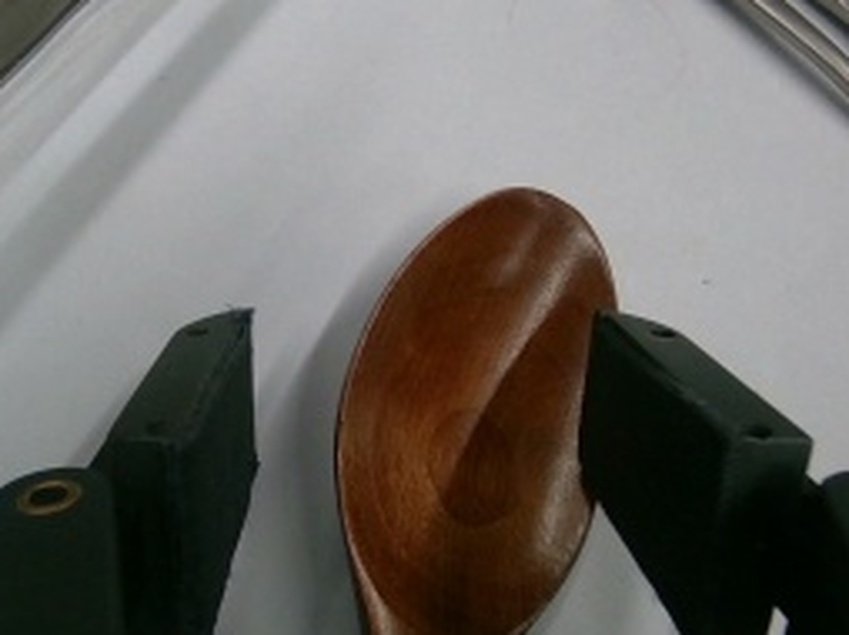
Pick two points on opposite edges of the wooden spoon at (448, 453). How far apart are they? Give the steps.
Physical size ≈ 3.1 cm
Endpoints: (339, 443), (579, 467)
Apparent size = √((579 - 339)² + (467 - 443)²) = 241 px
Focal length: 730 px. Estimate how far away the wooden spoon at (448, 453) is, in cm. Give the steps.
Distance from the camera = focal length · physical size / apparent size = 730 · 3.1 / 241 = 9.4 cm
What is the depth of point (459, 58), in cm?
15.1
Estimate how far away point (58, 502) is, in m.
0.062
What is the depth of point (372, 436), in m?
0.091
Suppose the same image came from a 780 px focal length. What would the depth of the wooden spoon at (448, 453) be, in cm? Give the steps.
Distance from the camera = focal length · physical size / apparent size = 780 · 3.1 / 241 = 10.0 cm
